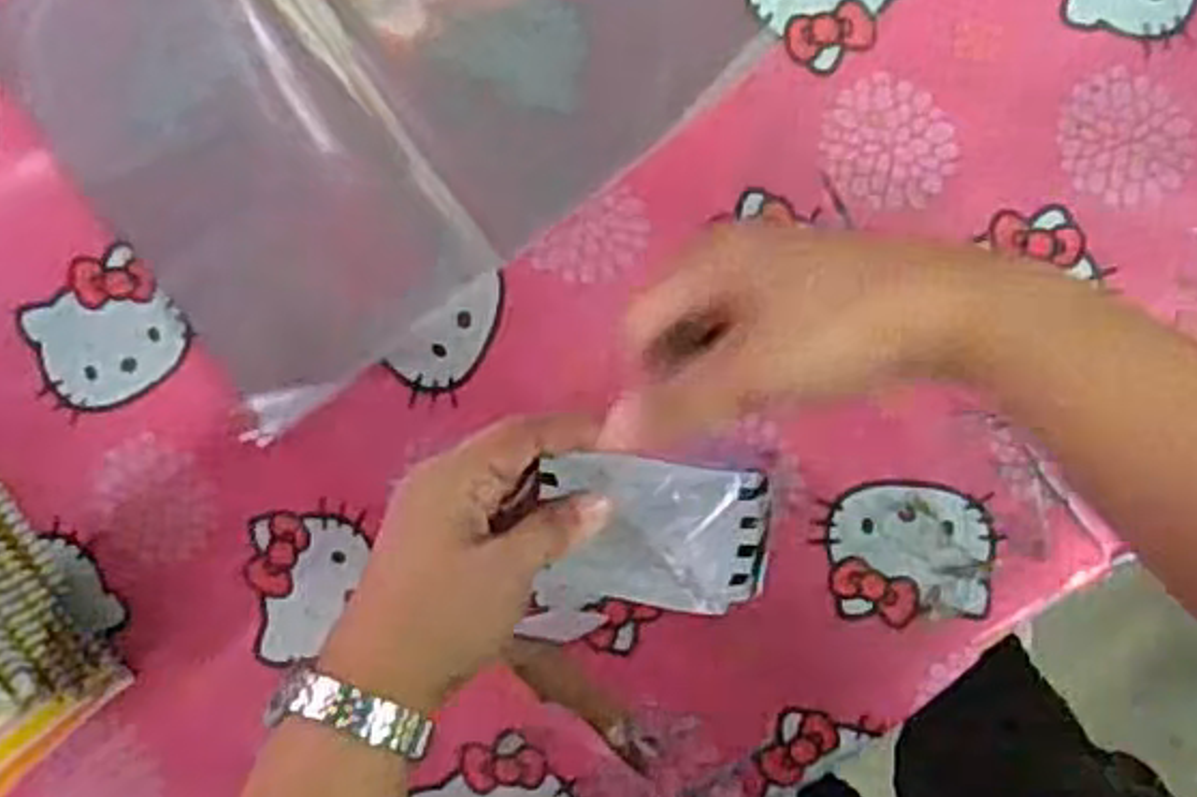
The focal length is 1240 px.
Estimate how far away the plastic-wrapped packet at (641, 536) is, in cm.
49.3
